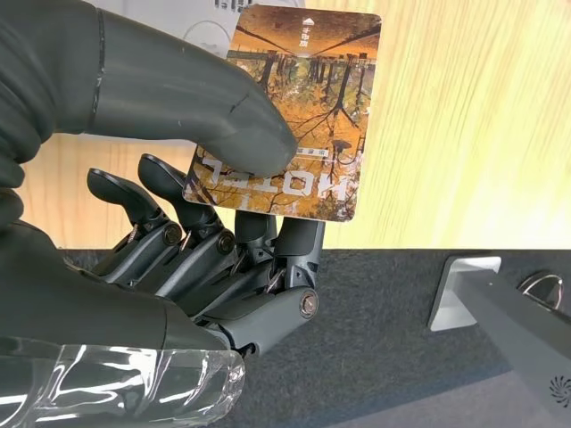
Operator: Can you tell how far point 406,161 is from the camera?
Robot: 0.297m
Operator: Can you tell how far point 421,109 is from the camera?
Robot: 0.287m
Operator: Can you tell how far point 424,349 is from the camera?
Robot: 1.555m
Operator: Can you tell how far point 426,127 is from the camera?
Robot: 0.295m
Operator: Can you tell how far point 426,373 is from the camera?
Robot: 1.613m
